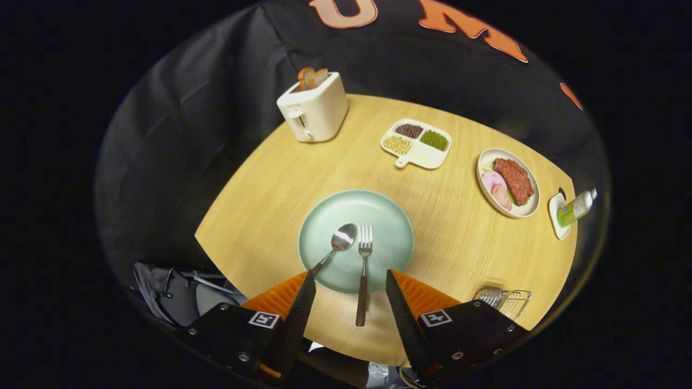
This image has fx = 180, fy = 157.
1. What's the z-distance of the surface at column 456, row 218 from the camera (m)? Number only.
0.305
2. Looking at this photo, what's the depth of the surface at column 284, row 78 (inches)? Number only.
24.6
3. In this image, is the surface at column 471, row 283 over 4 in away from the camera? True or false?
true
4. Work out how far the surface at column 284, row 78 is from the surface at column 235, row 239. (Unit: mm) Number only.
856
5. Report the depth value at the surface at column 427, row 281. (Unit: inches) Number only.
10.4
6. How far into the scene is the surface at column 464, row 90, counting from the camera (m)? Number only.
0.369
